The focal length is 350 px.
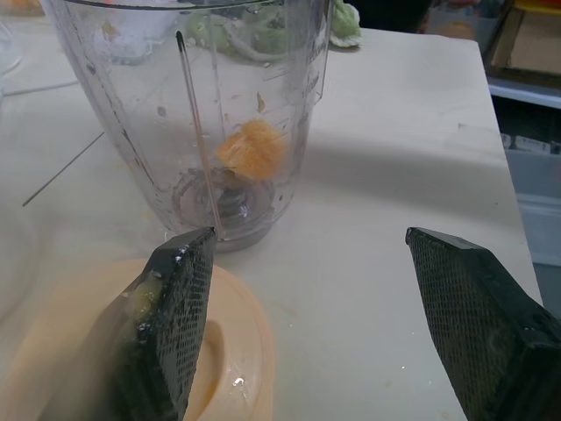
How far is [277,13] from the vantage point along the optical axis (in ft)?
0.416

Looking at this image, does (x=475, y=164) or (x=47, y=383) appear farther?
(x=475, y=164)

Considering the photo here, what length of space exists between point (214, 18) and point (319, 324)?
161 millimetres

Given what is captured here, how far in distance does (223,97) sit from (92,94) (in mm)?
53

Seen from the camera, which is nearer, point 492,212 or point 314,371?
point 314,371

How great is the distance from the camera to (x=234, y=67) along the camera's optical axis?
0.131m

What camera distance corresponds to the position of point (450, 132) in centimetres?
35.2

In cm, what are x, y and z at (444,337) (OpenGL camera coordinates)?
(3.9, -3.0, -8.1)

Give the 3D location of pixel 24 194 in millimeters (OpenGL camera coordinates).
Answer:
(-205, 14, -274)

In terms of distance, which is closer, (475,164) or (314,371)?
(314,371)

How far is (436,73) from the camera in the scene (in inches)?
17.81

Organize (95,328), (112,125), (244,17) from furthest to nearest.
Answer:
(112,125) > (244,17) > (95,328)

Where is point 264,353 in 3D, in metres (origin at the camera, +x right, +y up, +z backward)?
(-0.009, -0.076, -0.183)

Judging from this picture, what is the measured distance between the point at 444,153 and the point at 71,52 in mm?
307

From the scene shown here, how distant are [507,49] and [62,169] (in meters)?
1.234

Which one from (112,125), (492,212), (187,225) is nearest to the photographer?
(112,125)

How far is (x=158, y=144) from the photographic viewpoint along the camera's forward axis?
0.496ft

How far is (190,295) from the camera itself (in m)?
0.076

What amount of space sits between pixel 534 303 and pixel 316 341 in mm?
144

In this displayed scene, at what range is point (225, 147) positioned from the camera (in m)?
0.162

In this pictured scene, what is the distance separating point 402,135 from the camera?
1.133 feet

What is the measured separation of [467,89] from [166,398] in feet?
1.572

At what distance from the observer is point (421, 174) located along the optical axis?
303 millimetres
